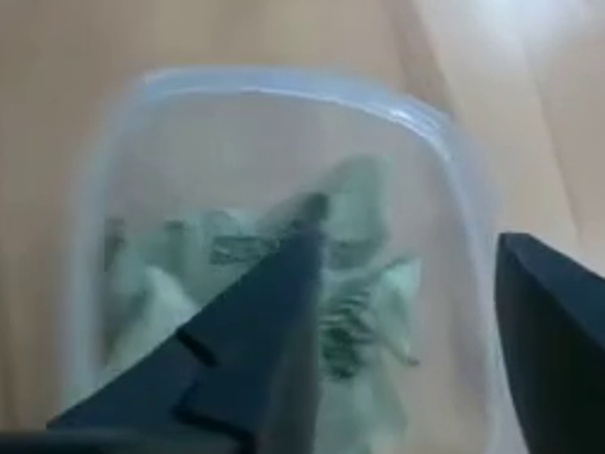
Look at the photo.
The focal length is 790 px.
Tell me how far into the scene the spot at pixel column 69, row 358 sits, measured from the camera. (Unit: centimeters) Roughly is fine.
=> 17 cm
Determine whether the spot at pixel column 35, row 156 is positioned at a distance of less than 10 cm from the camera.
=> nope
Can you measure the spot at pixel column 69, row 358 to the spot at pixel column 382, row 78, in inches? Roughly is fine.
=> 5 in
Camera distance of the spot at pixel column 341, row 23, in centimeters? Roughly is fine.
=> 23 cm
